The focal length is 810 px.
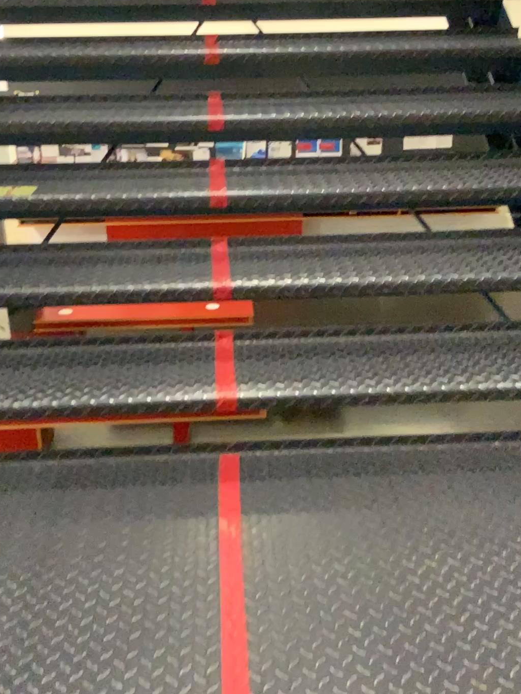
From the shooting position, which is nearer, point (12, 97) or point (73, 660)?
point (73, 660)

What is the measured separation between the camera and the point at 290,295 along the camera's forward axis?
218cm

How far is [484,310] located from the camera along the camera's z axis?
227 centimetres

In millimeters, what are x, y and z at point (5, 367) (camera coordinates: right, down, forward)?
(-636, 51, 2023)

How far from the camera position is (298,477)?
187 cm

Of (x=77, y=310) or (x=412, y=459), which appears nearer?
(x=412, y=459)

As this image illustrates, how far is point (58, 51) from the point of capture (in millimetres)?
2889

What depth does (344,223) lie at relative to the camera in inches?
92.5

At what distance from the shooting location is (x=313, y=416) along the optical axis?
1.96 meters

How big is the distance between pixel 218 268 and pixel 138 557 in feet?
2.86

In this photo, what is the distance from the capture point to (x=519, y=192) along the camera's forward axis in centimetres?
240

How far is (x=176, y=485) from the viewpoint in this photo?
6.06ft

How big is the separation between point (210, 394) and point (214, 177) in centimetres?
75

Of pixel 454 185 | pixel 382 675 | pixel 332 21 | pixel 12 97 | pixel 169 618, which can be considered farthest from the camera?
pixel 332 21

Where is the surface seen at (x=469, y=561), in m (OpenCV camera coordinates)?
(0.41, 0.42, 1.59)

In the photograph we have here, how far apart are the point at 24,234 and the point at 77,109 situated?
0.54 meters

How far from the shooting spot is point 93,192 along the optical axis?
7.82 ft

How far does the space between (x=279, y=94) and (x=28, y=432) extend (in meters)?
1.48

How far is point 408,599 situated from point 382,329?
2.83 ft

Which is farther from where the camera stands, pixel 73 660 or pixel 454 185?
pixel 454 185

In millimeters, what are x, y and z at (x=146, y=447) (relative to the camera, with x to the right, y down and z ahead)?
(-276, 243, 1968)

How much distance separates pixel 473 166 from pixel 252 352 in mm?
936

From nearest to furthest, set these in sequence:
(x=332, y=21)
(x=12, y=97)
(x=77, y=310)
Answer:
(x=77, y=310) → (x=12, y=97) → (x=332, y=21)
